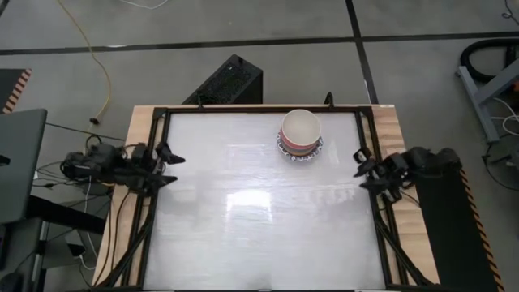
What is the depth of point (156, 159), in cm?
79.8
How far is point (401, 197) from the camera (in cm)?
69.4
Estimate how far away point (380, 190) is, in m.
0.723
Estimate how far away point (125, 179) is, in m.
0.904
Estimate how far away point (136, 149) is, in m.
0.724
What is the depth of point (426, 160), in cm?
71.5
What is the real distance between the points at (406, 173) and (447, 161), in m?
0.271
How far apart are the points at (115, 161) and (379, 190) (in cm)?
74.4
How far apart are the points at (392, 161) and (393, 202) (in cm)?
11.0
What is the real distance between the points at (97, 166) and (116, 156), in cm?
11.5
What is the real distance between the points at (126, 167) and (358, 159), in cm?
70.5
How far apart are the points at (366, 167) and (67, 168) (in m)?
0.985
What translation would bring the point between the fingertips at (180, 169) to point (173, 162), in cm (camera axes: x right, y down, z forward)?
-3.3, -1.6, 4.2
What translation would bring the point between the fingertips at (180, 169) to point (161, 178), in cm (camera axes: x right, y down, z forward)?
-4.3, 2.5, -3.4
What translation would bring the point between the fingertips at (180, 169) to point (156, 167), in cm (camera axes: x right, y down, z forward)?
-7.7, -0.4, 1.2
